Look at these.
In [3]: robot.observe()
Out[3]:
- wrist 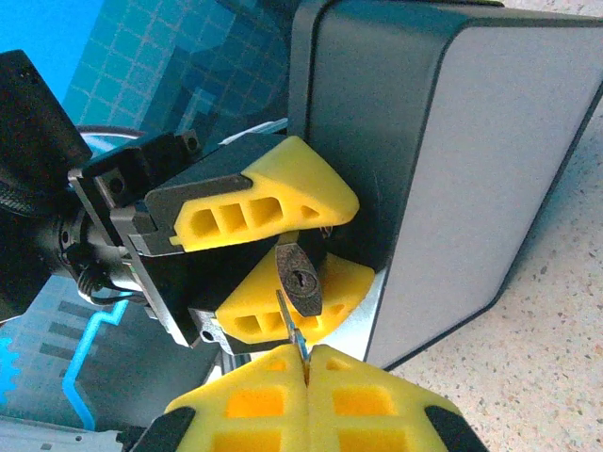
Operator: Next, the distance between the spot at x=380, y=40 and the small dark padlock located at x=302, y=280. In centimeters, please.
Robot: 8.1
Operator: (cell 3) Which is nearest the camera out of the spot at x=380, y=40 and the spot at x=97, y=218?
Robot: spot at x=380, y=40
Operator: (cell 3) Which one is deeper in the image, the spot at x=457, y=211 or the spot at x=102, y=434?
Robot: spot at x=102, y=434
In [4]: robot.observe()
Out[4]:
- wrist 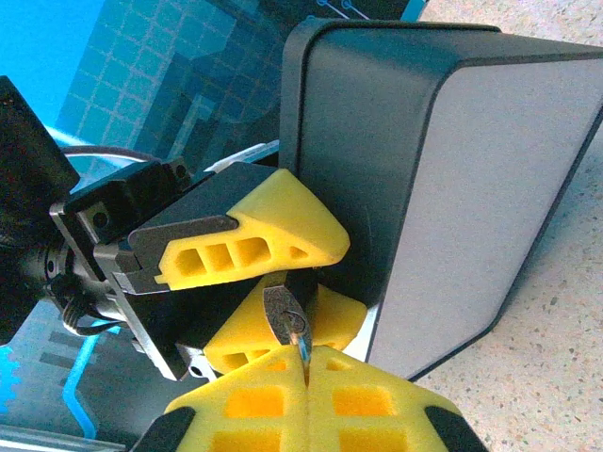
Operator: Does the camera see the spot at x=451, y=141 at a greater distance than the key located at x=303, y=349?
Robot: yes
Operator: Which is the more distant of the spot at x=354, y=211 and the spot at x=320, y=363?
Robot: spot at x=354, y=211
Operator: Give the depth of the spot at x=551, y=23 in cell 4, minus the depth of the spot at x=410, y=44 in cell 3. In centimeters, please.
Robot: 19.7
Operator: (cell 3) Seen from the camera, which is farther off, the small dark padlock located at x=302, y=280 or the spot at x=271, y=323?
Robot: spot at x=271, y=323
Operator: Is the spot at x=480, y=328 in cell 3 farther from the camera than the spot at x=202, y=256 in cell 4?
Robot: yes
